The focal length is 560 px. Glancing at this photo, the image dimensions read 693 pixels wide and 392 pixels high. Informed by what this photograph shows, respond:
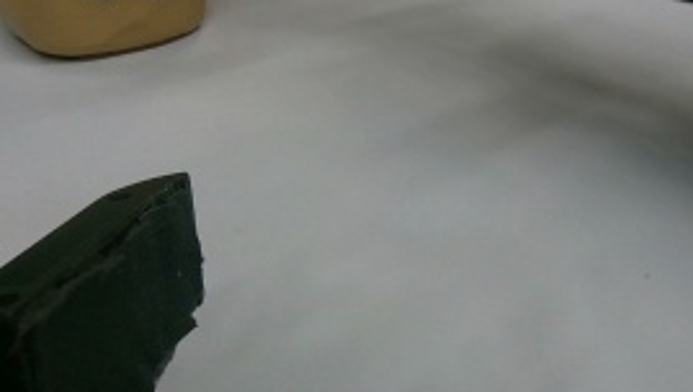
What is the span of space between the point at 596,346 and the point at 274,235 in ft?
0.37

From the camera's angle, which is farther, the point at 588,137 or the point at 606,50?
the point at 606,50

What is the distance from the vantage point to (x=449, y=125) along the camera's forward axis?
0.24m

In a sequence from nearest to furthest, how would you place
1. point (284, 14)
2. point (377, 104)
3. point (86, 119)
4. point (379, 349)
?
point (379, 349) < point (86, 119) < point (377, 104) < point (284, 14)

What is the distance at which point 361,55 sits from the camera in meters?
0.27

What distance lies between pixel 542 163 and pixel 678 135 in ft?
0.29

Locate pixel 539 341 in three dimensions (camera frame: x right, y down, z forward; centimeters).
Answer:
(6.1, 4.6, 17.3)

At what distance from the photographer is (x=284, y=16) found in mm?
289

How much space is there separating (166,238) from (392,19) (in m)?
0.25

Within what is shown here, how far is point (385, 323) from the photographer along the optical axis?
17.3cm

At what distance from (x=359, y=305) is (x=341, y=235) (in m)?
0.03

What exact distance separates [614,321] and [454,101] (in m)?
0.12

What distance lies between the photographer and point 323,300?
176 millimetres

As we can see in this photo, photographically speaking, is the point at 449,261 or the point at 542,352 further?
the point at 449,261

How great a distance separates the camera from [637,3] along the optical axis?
0.36 metres

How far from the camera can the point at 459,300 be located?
0.592 feet

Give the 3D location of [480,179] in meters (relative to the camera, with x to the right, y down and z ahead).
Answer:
(0.054, -0.007, 0.221)

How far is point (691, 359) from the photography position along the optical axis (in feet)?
0.57

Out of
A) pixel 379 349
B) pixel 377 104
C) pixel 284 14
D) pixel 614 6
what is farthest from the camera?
pixel 614 6

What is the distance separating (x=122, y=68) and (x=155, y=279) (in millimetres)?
189

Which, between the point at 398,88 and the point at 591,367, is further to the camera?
the point at 398,88

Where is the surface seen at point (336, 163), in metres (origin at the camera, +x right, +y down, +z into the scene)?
(-0.003, -0.012, 0.219)

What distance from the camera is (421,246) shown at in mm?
194
